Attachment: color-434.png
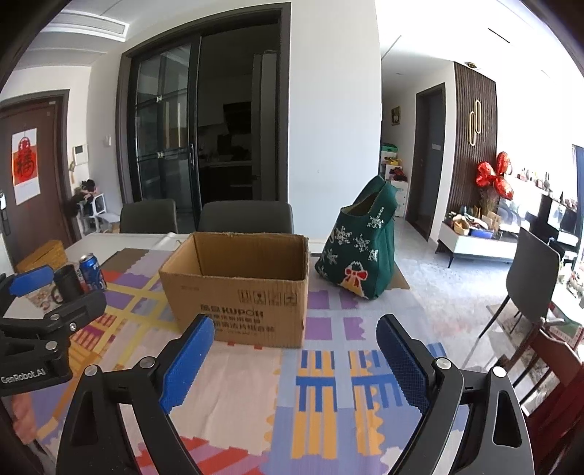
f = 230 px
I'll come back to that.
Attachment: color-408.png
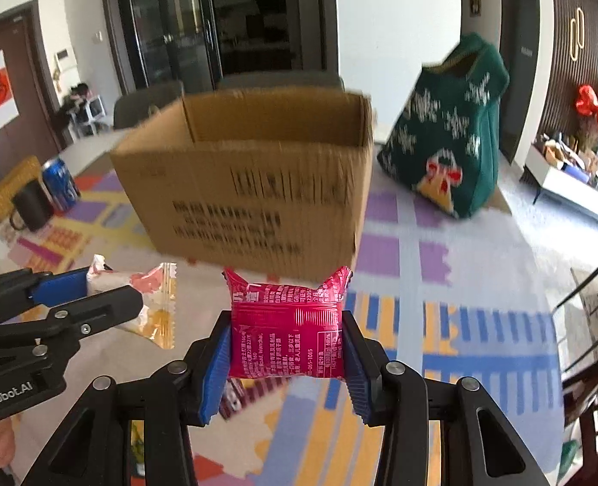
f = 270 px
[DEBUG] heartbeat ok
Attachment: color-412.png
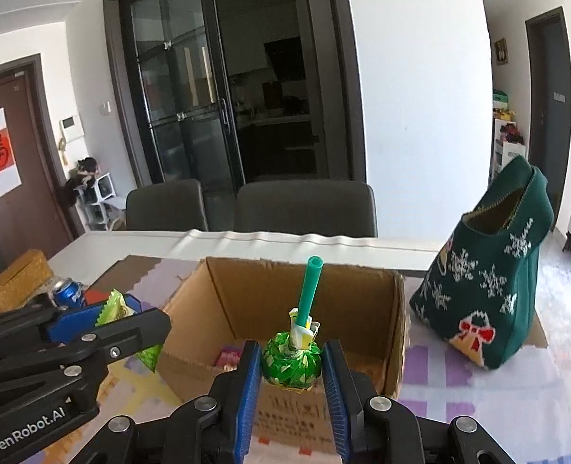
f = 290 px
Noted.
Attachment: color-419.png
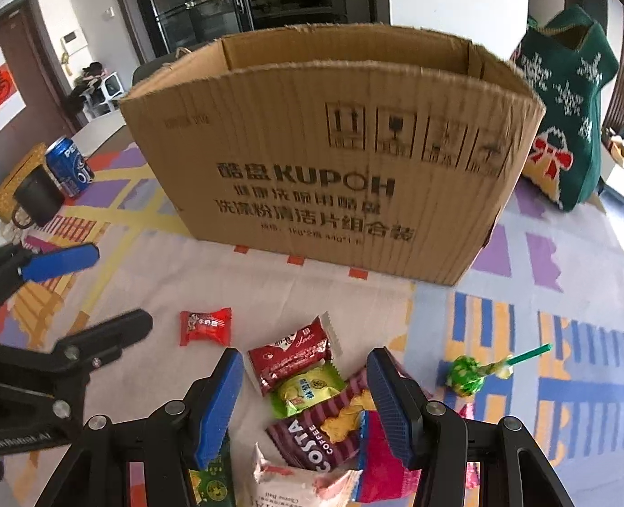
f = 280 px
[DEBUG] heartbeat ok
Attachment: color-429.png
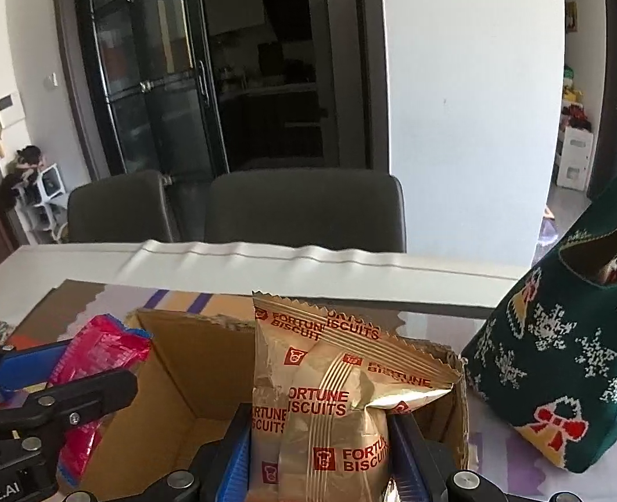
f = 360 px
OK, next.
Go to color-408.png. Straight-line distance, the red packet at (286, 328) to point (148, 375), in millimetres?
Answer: ~190 mm
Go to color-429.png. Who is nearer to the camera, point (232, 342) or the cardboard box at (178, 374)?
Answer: point (232, 342)
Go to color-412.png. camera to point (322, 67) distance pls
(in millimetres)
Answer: ~1353 mm
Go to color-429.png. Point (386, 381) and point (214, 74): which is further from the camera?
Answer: point (214, 74)
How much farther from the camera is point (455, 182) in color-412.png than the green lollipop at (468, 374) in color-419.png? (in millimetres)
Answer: 1051 mm
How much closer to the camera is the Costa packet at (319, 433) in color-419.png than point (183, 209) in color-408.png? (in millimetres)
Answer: 86 mm
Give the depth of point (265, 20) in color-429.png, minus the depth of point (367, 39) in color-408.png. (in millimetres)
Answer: 2064 mm
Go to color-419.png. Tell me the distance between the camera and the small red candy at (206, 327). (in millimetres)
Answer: ~178 mm
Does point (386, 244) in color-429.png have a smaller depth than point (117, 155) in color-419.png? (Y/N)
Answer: N
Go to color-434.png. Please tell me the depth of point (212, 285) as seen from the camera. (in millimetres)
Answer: ~301 mm
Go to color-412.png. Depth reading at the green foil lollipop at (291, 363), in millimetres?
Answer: ~98 mm
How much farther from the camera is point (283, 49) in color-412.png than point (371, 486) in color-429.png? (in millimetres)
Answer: 3045 mm
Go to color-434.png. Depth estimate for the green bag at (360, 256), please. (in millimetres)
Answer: ~450 mm
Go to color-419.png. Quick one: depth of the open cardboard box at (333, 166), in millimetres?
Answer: ~134 mm
